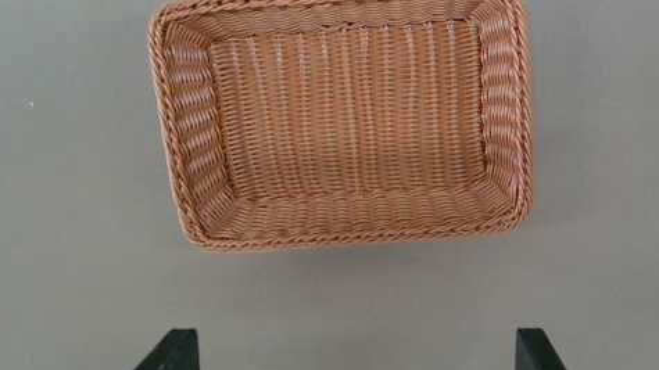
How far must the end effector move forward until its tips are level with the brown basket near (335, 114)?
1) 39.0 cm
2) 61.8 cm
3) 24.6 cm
1
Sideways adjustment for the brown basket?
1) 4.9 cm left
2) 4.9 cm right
1
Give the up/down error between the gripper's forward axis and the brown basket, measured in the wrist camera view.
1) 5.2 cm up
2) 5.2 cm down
1
